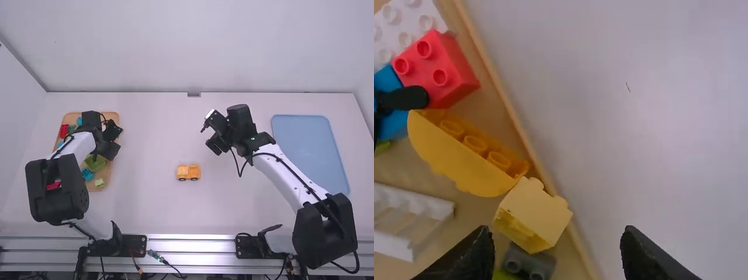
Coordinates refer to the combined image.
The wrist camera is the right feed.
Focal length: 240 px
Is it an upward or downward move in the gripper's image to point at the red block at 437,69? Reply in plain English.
Looks like up.
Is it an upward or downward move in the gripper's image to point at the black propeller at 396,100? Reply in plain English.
Looks like up.
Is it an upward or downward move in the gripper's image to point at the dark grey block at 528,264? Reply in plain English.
Looks like down.
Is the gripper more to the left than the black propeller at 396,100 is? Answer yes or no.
no
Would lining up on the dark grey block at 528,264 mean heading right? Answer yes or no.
no
